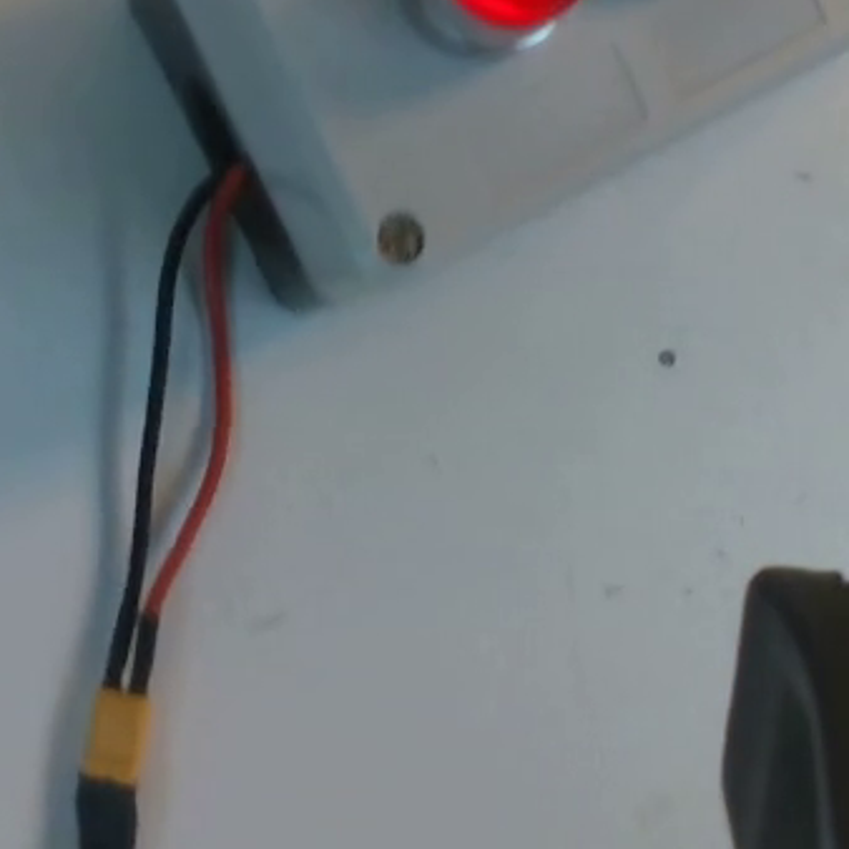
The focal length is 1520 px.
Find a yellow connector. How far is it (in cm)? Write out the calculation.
Location: (121, 729)
Opposite edges: (108, 783), (128, 694)
Size in the image = √((128 - 108)² + (783 - 694)²) = 91 px
Actual size ≈ 1.6 cm
Distance from the camera = focal length × actual size / size in the image = 1520 × 1.6 / 91 = 26.7 cm
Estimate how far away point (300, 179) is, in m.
0.23
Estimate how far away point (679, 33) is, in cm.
22.6
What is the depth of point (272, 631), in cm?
28.0
